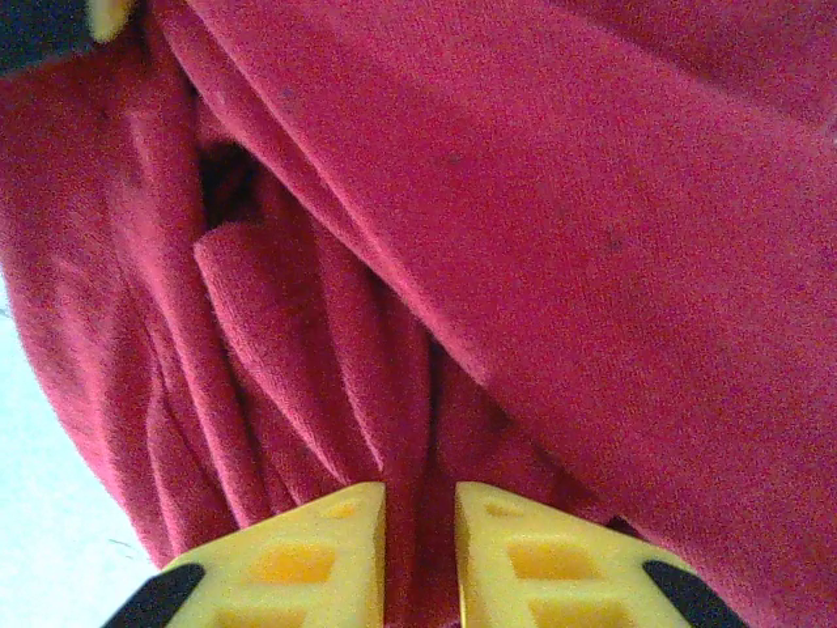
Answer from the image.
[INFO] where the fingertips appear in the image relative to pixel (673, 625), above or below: above
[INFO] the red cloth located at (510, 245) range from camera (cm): 9.9
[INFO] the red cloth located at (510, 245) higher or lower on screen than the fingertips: higher
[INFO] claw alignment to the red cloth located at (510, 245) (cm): right: 1.7 / up: 4.1
